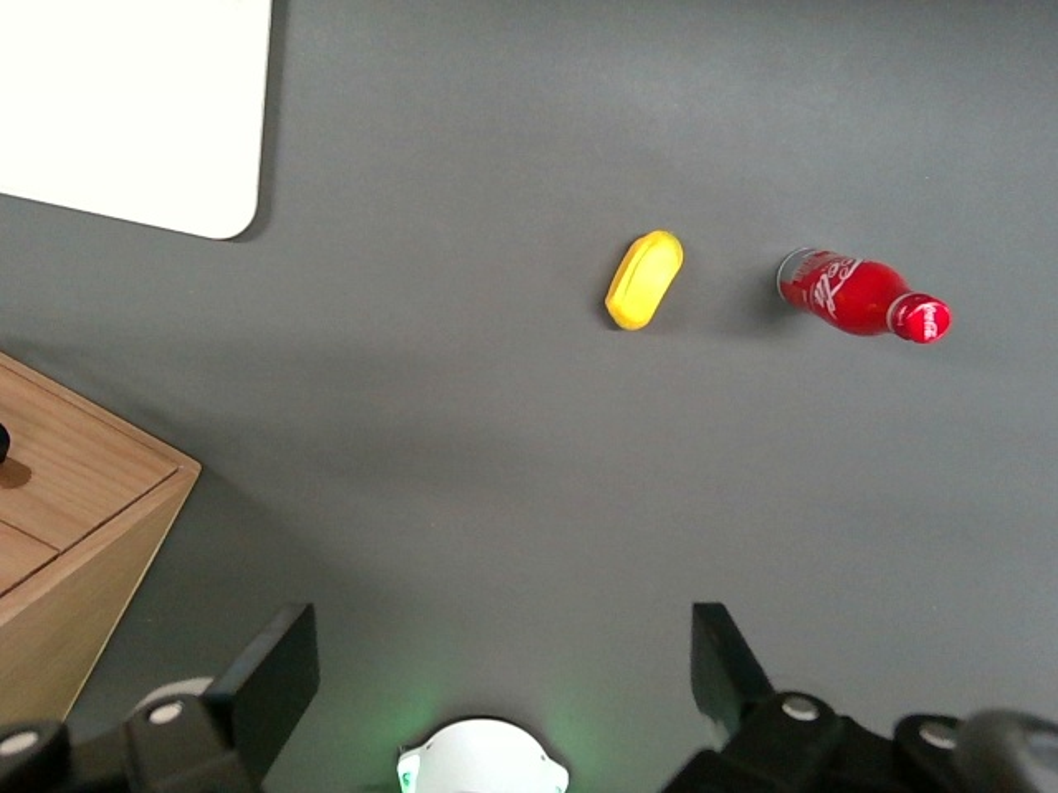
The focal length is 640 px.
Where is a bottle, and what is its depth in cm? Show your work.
Pixel: (865, 298)
Edges: (856, 334), (871, 261)
Size in the image = √((871 - 856)² + (334 - 261)²) = 75 px
Real size ≈ 5.0 cm
Distance from the camera = focal length · real size / size in the image = 640 · 5.0 / 75 = 42.7 cm
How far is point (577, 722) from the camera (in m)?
0.684
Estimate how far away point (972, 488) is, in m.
0.601
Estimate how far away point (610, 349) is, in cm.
55.7
